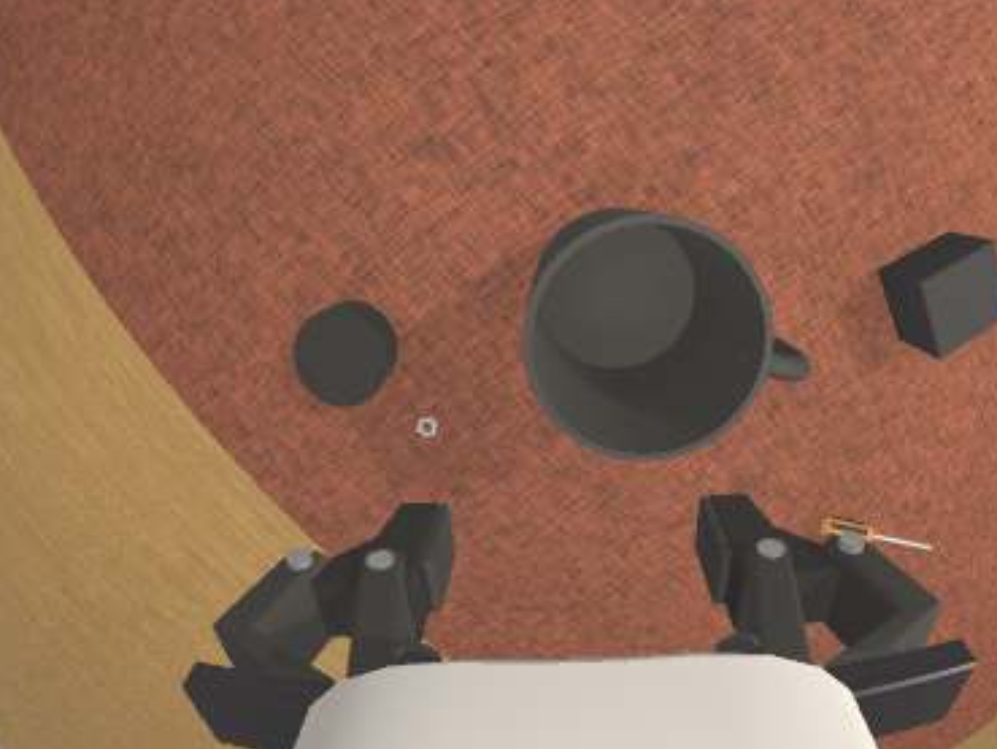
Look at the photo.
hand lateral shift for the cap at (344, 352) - 0.112 m left.
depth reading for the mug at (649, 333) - 0.287 m.
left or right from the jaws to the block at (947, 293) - Right.
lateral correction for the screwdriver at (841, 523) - Right.
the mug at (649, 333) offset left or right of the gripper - 0.041 m right.
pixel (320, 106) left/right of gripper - Left.
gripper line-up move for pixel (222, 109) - 0.186 m left, then 0.121 m up.
